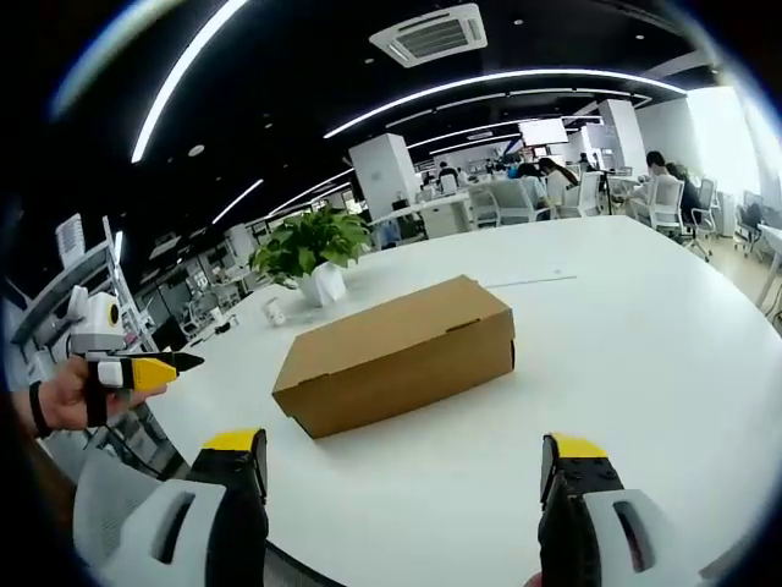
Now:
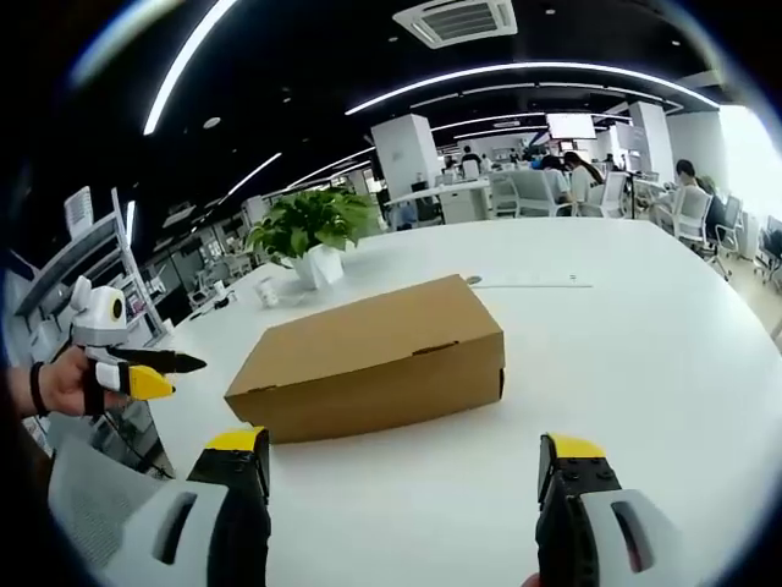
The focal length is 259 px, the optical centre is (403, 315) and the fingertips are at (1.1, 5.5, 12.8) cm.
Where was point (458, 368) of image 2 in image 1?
[479, 343]
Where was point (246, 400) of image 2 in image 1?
[294, 393]
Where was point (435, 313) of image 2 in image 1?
[453, 304]
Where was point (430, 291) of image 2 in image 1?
[443, 290]
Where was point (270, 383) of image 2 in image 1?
[321, 373]
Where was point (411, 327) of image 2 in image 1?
[433, 316]
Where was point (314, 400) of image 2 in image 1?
[361, 383]
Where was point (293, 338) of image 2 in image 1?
[326, 338]
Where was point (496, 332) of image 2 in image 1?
[507, 309]
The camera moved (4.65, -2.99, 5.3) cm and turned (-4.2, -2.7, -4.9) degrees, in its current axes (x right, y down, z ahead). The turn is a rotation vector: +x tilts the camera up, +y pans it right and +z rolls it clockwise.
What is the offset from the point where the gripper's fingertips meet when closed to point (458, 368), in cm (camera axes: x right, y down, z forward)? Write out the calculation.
Match in image 1: (479, 343)
Lens distortion: small
Corrected for the turn = (479, 343) rotated by (4.2, 2.7, 4.9) degrees = (490, 331)
Shift in y = 331 − 368 = -37 px
Pixels from centre = 331 − 315 = 16 px
Depth = (focal length × move down − pixels from centre × move ahead) ÷ shift = (259 × (-2.99) − 16 × 5.3) ÷ (-37) = (-774.41 − 84.8) ÷ (-37) = -859.21 ÷ (-37) = 23.2 cm
Right of the camera ≈ 5.1 cm
Down from the camera ≈ 4.9 cm
From the fingertips = (right, down, depth) − fingertips = (5.1, 4.9, 23.2) − (1.1, 5.5, 12.8) = (4.0, -0.6, 10.4) cm
Would closing now pinch that exact spot? no
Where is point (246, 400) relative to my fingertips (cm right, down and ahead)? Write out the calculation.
Match in image 1: (294, 393)
Lens distortion: too large to triangulate
Estimated depth ≈ 23.0 cm
Right of the camera ≈ -16.9 cm
Down from the camera ≈ 9.1 cm
From the fingertips = (right, down, depth) − fingertips = (-16.9, 9.1, 23.0) − (1.1, 5.5, 12.8) = (-18.0, 3.6, 10.2) cm
Would closing now pinch that exact spot? no
